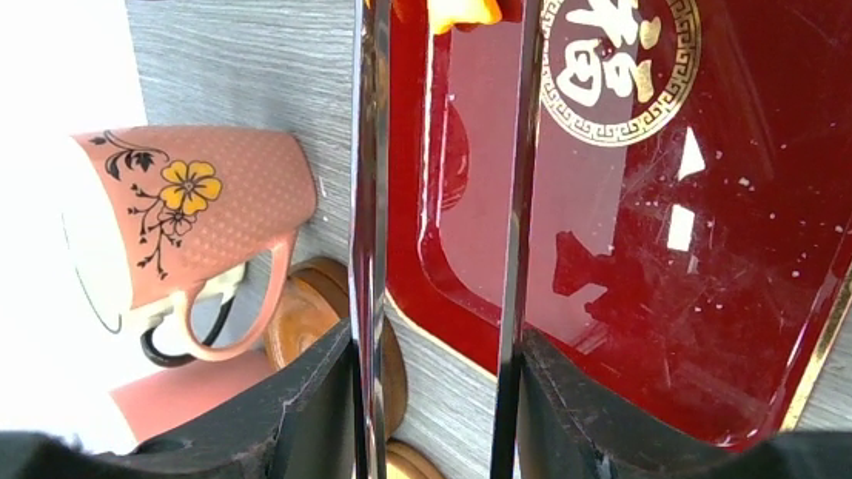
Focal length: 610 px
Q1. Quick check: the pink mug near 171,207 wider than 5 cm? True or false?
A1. true

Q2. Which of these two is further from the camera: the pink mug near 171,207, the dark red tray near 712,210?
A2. the pink mug

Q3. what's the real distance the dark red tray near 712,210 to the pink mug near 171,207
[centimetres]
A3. 20.9 cm

